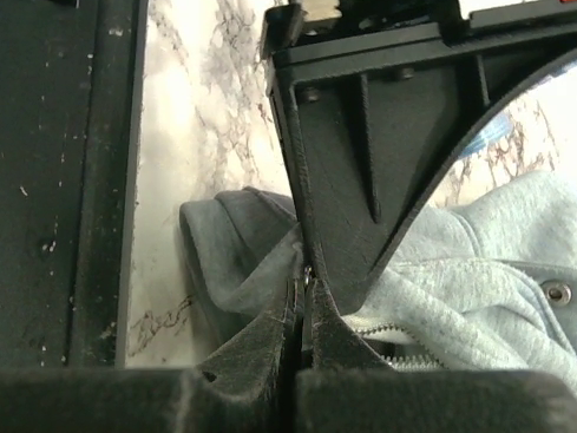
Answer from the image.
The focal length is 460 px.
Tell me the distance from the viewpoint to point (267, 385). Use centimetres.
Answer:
7.0 centimetres
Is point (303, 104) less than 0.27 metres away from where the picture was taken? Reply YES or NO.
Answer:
YES
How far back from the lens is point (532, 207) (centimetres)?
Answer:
32.0 centimetres
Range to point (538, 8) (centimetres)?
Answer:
12.1 centimetres
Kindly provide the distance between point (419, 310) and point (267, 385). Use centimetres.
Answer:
9.9 centimetres
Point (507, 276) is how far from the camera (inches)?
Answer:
7.2 inches
